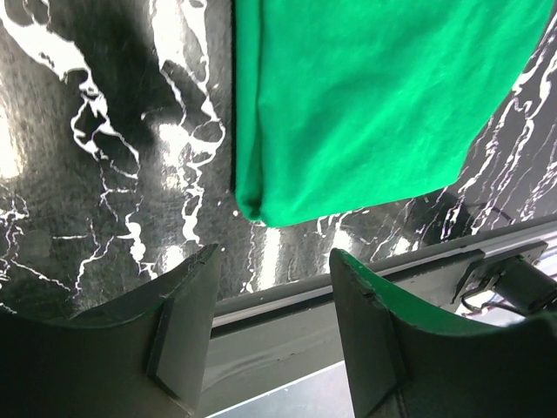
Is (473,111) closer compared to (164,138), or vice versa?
(164,138)

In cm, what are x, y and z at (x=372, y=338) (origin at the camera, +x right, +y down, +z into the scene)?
(2.4, 3.3, 8.9)

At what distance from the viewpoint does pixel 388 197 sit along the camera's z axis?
0.799 feet

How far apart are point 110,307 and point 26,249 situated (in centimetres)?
13.5

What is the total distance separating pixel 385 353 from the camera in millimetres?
78

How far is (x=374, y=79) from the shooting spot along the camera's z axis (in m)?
0.192

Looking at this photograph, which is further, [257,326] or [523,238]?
[523,238]

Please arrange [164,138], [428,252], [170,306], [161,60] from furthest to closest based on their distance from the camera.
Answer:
[428,252]
[164,138]
[161,60]
[170,306]

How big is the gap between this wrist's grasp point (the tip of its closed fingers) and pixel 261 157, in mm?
71

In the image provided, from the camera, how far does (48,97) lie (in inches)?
5.74

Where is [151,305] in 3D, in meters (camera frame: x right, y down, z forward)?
(-0.031, 0.022, 0.081)

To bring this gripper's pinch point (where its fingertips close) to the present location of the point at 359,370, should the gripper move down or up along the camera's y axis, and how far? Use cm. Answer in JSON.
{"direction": "down", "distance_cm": 2.9}

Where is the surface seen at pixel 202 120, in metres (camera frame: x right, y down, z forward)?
(-0.042, -0.049, 0.183)

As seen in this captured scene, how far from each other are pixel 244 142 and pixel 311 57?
5.7 cm

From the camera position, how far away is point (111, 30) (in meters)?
0.143

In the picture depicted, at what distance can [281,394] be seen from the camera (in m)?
0.397

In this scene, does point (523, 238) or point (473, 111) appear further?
point (523, 238)

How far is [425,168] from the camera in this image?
0.791 ft

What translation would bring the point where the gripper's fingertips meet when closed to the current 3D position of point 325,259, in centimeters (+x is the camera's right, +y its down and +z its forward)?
(4.2, 2.2, 15.2)

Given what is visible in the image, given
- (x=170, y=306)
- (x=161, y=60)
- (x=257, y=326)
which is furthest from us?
(x=257, y=326)

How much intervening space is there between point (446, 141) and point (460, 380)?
0.218m

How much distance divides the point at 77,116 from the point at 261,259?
157 millimetres

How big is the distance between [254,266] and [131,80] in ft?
0.516

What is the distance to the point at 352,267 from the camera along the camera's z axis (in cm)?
11.7

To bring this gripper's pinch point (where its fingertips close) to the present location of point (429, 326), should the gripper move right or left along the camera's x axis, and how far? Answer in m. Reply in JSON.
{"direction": "right", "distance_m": 0.032}

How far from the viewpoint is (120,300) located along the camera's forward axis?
0.277ft

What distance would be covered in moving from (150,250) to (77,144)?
77mm
